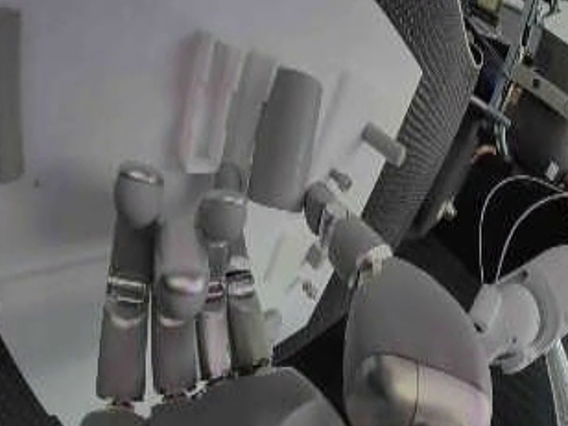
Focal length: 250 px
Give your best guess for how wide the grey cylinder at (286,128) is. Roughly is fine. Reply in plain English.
About 30 millimeters, judging by the image.
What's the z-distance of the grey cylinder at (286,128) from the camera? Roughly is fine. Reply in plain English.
I'd estimate 122 millimeters.
